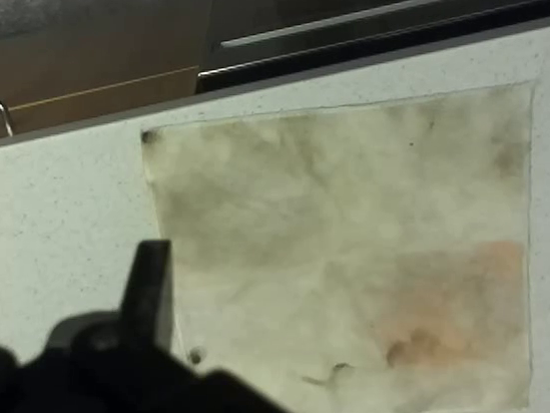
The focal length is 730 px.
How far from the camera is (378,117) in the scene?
55.2cm

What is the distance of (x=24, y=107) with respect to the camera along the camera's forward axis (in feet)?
2.39

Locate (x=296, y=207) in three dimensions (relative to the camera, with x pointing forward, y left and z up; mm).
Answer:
(577, -16, 0)

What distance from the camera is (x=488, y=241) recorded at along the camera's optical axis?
0.59m

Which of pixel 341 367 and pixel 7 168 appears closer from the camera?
pixel 7 168

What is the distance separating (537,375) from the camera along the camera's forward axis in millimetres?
647

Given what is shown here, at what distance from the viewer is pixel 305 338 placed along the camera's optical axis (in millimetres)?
622

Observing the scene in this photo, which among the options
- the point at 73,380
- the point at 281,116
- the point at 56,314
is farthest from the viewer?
the point at 56,314

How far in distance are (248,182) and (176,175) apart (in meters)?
0.06

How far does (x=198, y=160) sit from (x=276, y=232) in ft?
0.28

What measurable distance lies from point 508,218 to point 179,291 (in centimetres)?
26.6

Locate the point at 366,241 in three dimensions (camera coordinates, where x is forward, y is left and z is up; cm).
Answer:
(58.9, -7.1, -2.7)

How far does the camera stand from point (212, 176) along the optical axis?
0.57 meters

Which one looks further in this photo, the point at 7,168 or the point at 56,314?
the point at 56,314

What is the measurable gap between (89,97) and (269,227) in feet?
0.77

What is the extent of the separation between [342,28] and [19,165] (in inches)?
11.48

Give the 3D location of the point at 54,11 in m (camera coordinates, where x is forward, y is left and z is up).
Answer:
(1.404, 0.435, 0.384)

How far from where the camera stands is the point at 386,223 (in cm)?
58.3

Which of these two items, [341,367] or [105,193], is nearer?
[105,193]

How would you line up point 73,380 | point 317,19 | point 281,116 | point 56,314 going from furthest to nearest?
point 317,19, point 56,314, point 281,116, point 73,380

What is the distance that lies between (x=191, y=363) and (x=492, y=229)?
0.27 metres

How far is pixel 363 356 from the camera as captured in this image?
0.63 m

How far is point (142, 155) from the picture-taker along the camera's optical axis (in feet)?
1.84
